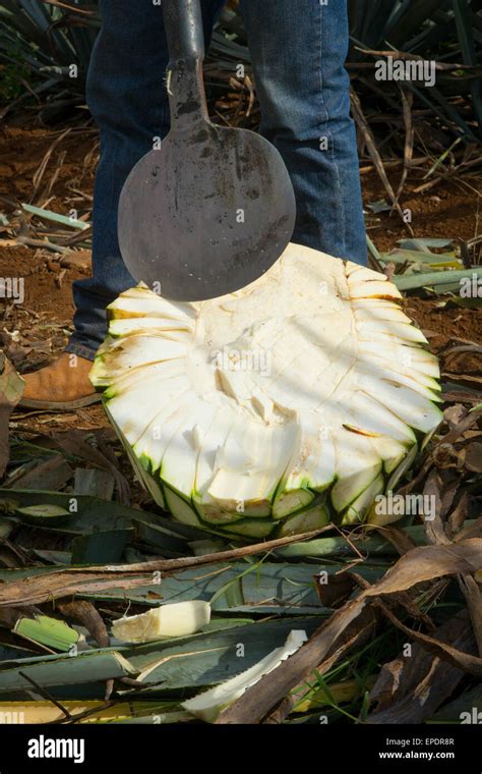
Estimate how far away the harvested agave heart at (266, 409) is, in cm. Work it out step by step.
Opposite edges: (94, 385), (440, 385)
True span ≈ 32.9 cm
Apparent span = 440 − 94 = 346 px
Focal length ≈ 2000 px
Distance from the camera = focal length × true span ÷ apparent span = 2000 × 32.9 ÷ 346 = 190.2 cm
